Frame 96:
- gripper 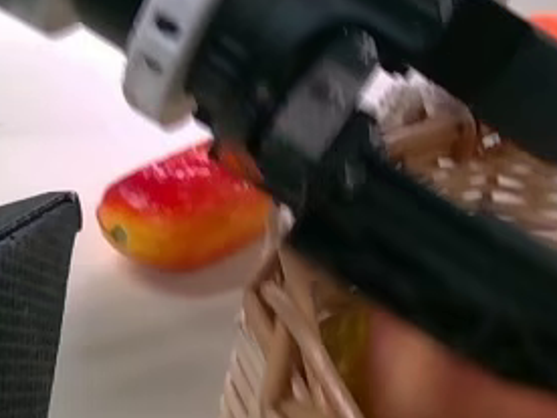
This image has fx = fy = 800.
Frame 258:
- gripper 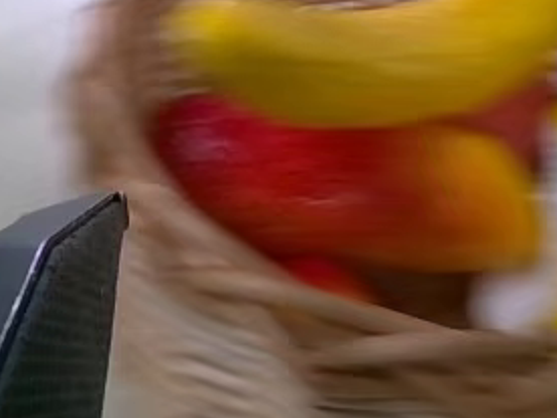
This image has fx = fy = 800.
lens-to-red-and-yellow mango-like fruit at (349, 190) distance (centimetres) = 20
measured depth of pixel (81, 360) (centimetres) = 8
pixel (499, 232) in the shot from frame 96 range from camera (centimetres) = 14
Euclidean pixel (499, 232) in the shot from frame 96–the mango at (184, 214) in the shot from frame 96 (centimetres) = 17
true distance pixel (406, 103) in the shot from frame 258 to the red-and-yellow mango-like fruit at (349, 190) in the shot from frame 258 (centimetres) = 3
